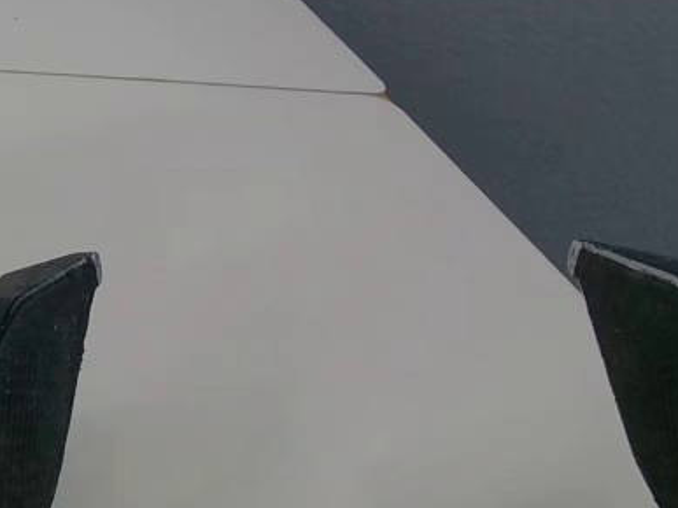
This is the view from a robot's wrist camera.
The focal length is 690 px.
deeper of the point at (337, 135) and the point at (598, 216):
the point at (598, 216)
deeper of the point at (621, 76) and the point at (650, 444):
the point at (621, 76)
deeper of the point at (654, 433) and the point at (673, 48):
the point at (673, 48)
the point at (286, 32) range from camera:
14.1 inches
the point at (286, 32) / the point at (654, 433) distance:
12.4 inches
